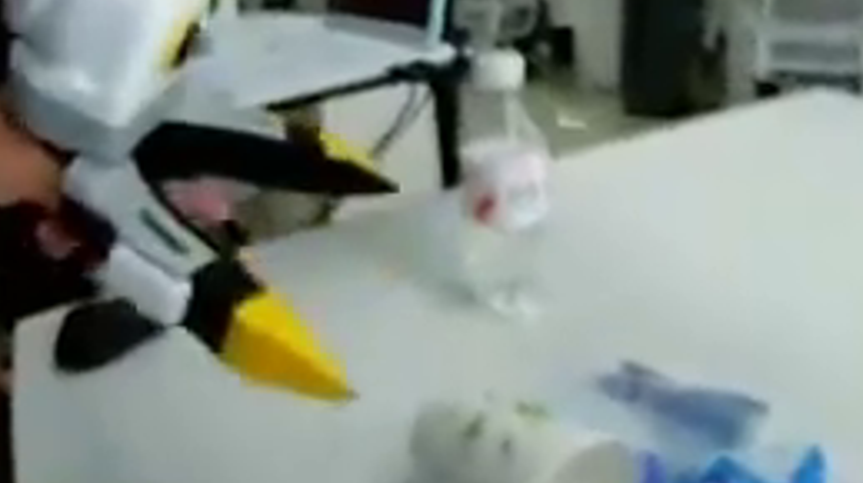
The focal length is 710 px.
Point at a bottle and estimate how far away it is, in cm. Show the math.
Pixel: (501, 208)
Edges: (464, 181), (548, 181)
Apparent size = 548 - 464 = 84 px
Actual size ≈ 5.7 cm
Distance = focal length · actual size / apparent size = 710 · 5.7 / 84 = 48.2 cm
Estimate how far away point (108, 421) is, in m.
0.377
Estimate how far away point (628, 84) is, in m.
3.928
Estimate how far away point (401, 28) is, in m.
0.717
